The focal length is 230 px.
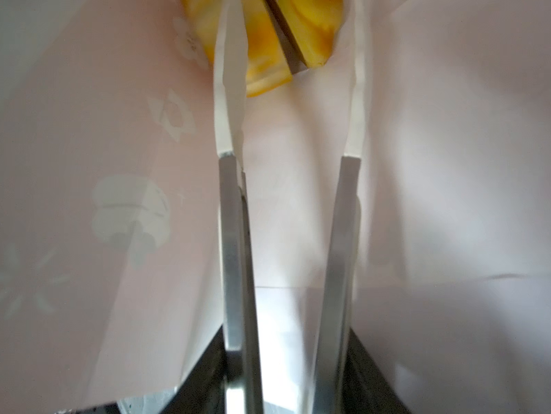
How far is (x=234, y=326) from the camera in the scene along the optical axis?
0.247 feet

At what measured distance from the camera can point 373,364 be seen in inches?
2.66

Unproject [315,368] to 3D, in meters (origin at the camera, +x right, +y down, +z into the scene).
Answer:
(0.013, 0.048, 0.075)

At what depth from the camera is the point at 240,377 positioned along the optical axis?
71 mm

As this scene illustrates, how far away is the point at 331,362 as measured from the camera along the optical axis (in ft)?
0.241

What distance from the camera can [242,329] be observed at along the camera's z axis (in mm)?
75

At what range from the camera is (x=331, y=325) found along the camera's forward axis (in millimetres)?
76

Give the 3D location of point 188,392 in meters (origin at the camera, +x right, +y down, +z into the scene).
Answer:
(-0.022, 0.044, 0.061)

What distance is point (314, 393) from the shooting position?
7.8 cm

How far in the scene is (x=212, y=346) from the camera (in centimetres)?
7.9

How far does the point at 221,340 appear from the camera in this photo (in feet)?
0.272
